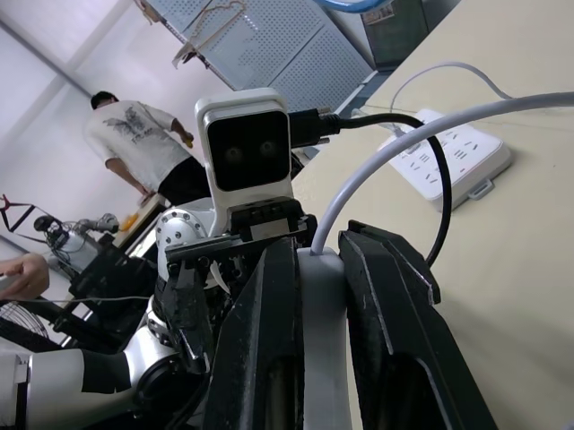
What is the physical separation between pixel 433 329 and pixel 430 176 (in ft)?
1.11

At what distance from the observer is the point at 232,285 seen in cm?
20.8

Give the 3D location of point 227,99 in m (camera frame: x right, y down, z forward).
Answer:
(-0.026, -0.054, 0.165)

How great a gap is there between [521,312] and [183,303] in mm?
234

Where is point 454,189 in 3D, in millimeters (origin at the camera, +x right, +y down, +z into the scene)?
(169, -25, 347)

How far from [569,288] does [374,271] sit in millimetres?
241

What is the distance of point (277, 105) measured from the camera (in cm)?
16.9

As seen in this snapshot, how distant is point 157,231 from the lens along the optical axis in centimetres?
29.0

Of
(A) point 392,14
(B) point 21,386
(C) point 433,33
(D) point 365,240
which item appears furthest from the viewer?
(A) point 392,14

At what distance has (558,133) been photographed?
31.9cm

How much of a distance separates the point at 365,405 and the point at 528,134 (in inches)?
14.70

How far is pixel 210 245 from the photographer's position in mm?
174

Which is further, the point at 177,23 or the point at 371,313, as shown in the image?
the point at 177,23

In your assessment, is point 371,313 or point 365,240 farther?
point 365,240

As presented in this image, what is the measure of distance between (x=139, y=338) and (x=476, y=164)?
359mm

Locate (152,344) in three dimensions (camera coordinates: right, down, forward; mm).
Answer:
(-118, 119, 321)

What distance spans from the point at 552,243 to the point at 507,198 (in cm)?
6.7

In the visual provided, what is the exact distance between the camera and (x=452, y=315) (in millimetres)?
281

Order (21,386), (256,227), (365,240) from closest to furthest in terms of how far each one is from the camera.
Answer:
(365,240) → (256,227) → (21,386)

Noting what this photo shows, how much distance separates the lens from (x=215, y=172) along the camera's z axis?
0.18 m

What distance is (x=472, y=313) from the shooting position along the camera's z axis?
0.27 metres

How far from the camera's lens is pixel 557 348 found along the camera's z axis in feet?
0.72

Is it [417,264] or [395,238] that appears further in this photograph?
[395,238]
